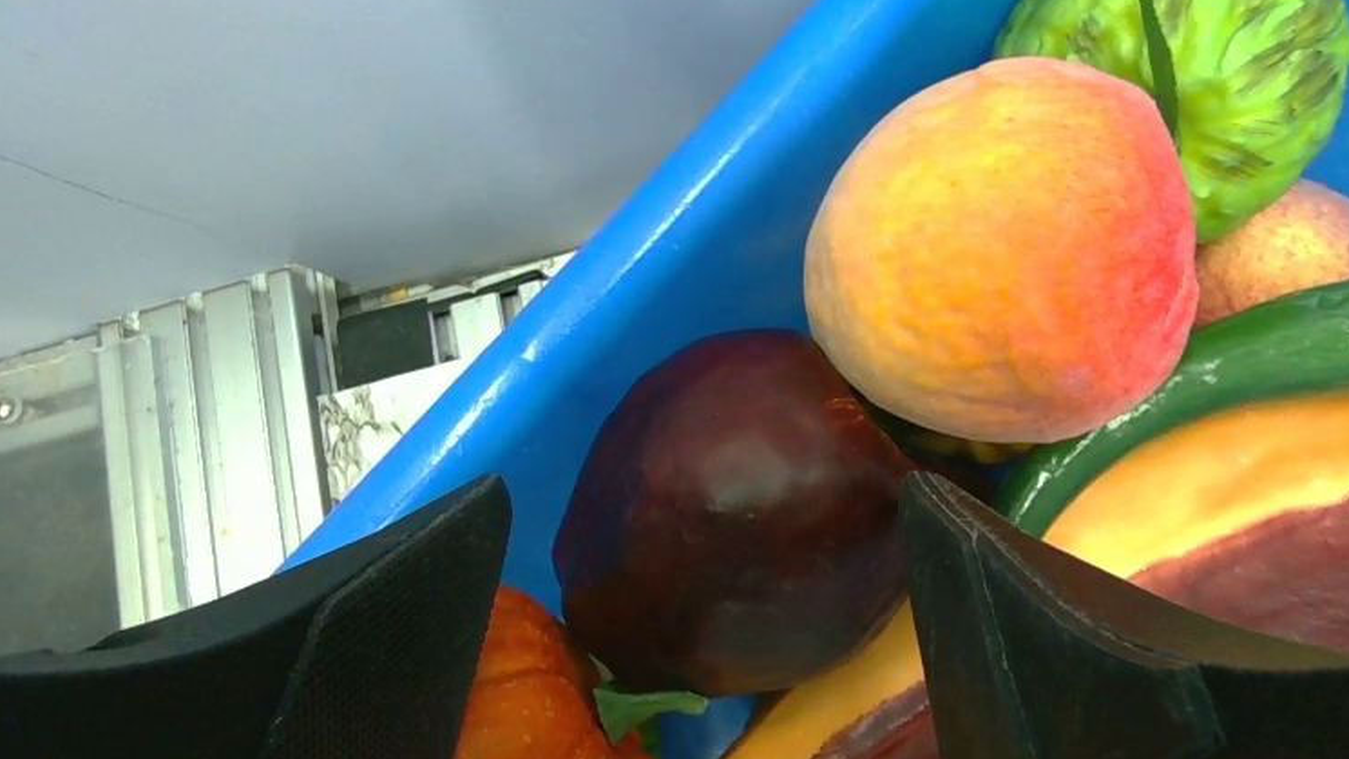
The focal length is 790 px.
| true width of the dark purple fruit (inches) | 2.8 |
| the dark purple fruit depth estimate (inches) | 5.5 |
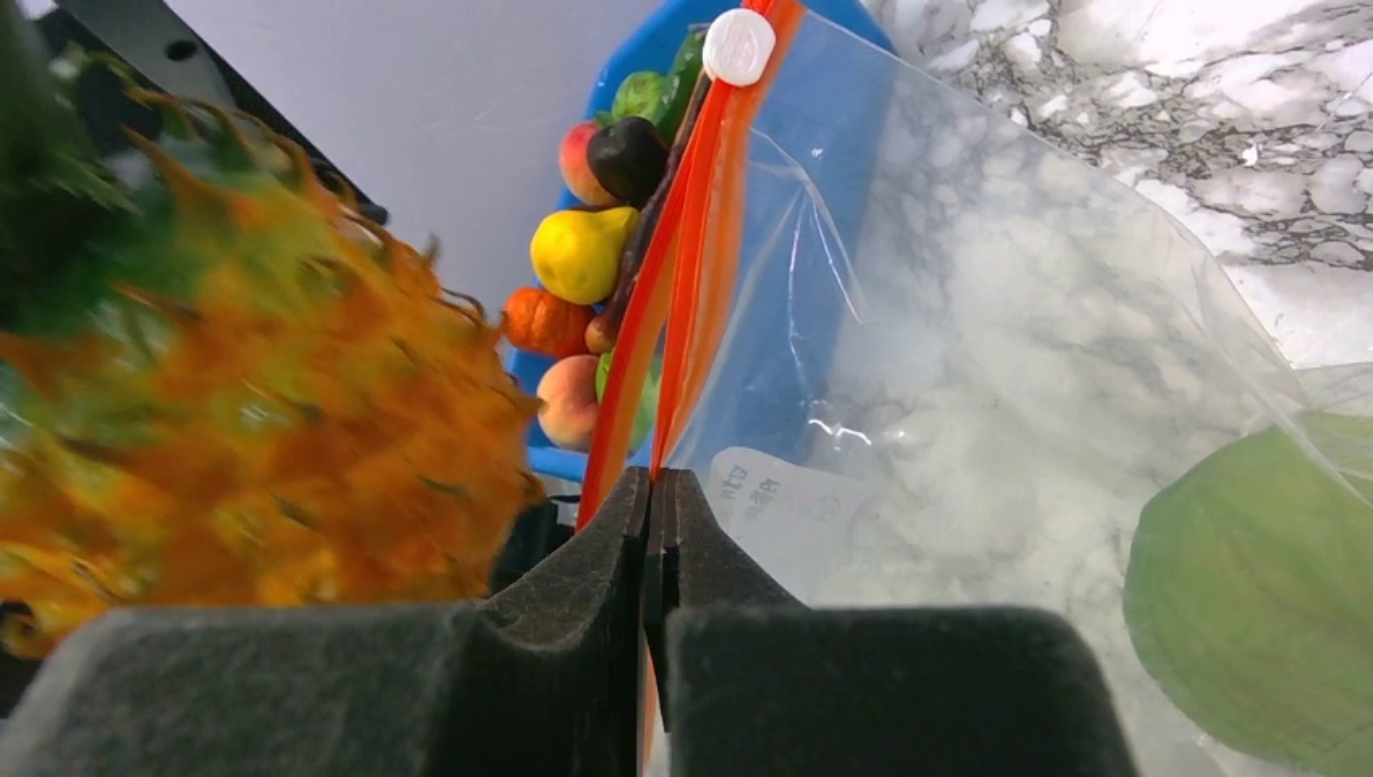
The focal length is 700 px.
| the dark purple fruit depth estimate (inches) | 20.9 |
